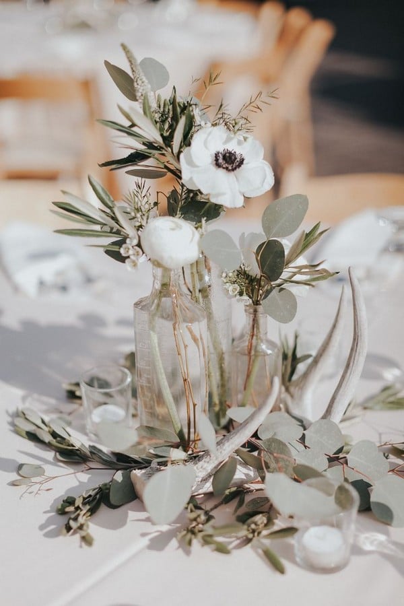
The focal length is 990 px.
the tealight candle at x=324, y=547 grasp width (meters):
0.039
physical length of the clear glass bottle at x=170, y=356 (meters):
0.153
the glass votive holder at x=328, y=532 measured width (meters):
0.045
